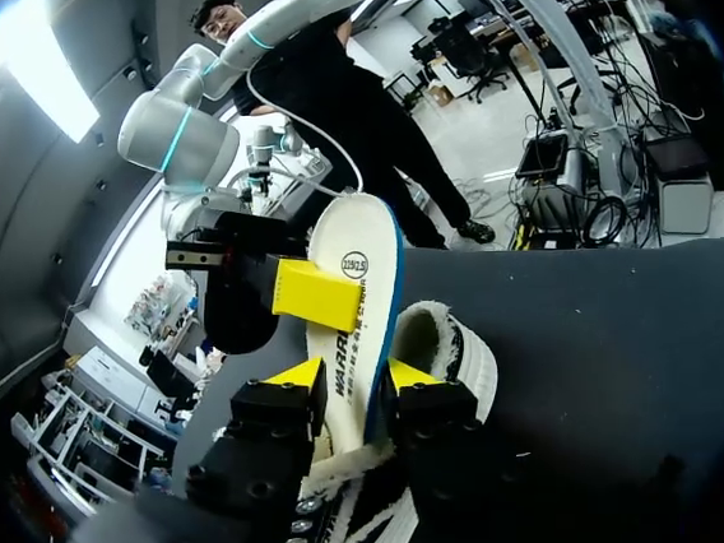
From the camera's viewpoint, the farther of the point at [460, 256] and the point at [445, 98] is the point at [445, 98].
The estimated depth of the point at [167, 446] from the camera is 224 centimeters.
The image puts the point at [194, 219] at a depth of 22 centimeters.
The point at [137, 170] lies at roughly 302 centimeters from the camera.
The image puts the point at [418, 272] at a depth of 26 centimeters.
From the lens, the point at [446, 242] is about 153 centimeters away.
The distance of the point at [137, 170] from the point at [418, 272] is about 491 centimeters.
